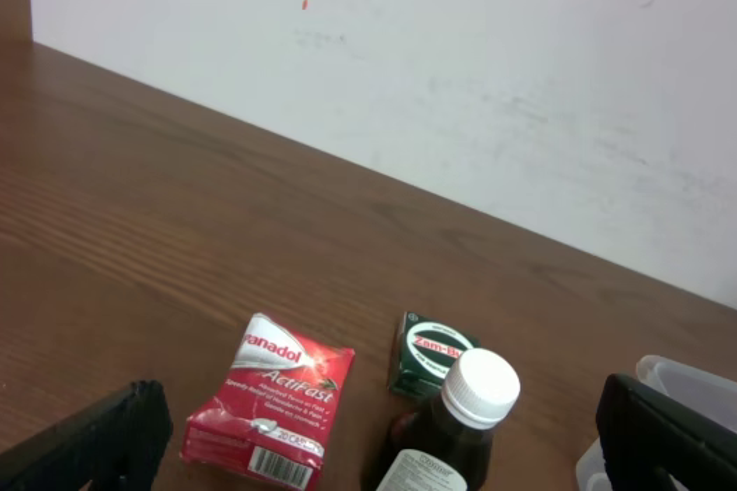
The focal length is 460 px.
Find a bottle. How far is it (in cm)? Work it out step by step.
Position in the image: (432, 458)
Endpoints: (412, 412), (488, 454)
Apparent size = sqrt((488 - 412)^2 + (454 - 412)^2) = 87 px
Real size: about 3.9 cm
Distance from the camera = focal length * real size / apparent size = 460 * 3.9 / 87 = 20.6 cm
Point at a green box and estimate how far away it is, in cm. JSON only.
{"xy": [430, 343], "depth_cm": 33.5}
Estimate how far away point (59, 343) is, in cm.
26.7
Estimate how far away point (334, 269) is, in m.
0.416
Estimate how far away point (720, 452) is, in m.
0.063
